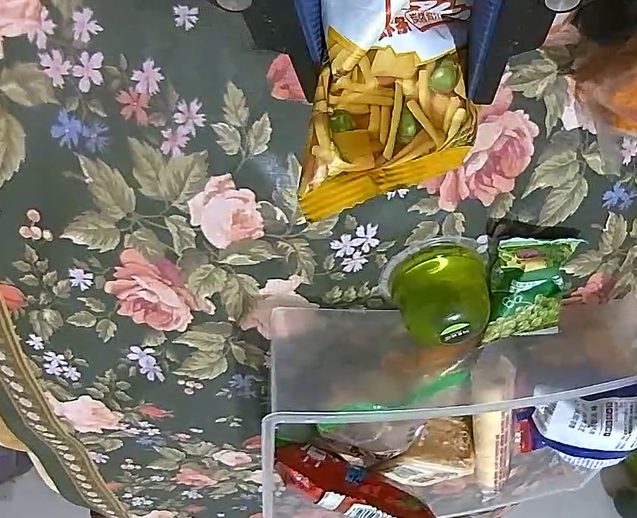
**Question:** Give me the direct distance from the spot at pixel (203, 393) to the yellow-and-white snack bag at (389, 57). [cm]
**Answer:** The actual distance between the spot at pixel (203, 393) and the yellow-and-white snack bag at (389, 57) is close to 25.0 cm.

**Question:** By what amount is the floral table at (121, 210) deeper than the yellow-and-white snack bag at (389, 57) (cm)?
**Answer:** The floral table at (121, 210) sits deeper in the scene than the yellow-and-white snack bag at (389, 57), by 10.7 cm.

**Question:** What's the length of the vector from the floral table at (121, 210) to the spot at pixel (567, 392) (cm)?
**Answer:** The estimated distance from the spot at pixel (567, 392) to the floral table at (121, 210) is 23.1 cm.

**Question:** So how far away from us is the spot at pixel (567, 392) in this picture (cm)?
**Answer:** The camera sees the spot at pixel (567, 392) at a depth of 21.2 cm.

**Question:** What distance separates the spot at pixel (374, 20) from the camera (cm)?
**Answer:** From the lens, the spot at pixel (374, 20) is about 8.4 cm away.

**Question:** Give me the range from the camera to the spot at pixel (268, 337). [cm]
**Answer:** The spot at pixel (268, 337) lies at roughly 26.0 cm from the camera.

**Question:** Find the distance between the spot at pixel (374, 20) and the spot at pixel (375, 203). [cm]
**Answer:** The spot at pixel (374, 20) and the spot at pixel (375, 203) sit about 12.0 cm from each other.

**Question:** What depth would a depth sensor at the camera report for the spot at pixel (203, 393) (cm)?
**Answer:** In camera coordinates, the spot at pixel (203, 393) has a depth of 28.7 cm.

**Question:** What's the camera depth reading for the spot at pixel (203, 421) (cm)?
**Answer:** From the lens, the spot at pixel (203, 421) is about 31.0 cm away.

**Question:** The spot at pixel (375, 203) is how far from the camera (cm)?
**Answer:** In camera coordinates, the spot at pixel (375, 203) has a depth of 20.1 cm.

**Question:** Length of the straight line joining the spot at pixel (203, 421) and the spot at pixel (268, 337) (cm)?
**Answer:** The real-world distance between the spot at pixel (203, 421) and the spot at pixel (268, 337) is approximately 10.2 cm.

